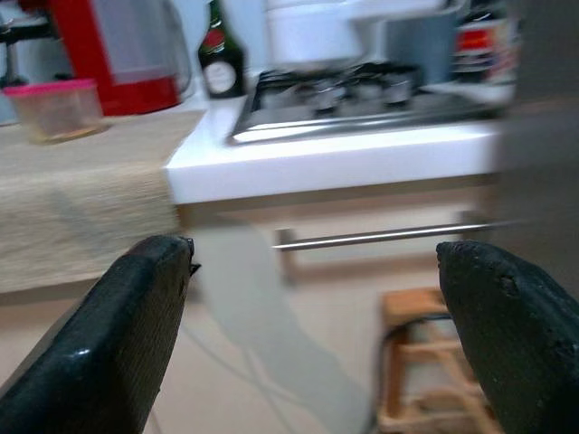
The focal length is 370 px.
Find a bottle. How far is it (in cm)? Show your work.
Location: (222, 56)
Edges: (199, 49), (242, 49)
Apparent size = 242 - 199 = 43 px
Physical size ≈ 8.2 cm
Depth = focal length * physical size / apparent size = 370 * 8.2 / 43 = 70.6 cm
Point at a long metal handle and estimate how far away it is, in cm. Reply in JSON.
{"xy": [288, 243], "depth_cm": 33.9}
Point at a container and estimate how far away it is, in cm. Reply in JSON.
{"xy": [61, 110], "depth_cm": 44.9}
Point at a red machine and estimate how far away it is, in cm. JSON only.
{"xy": [118, 41], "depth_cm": 58.5}
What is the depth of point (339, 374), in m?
0.437
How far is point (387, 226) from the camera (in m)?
0.346
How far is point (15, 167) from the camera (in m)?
0.342
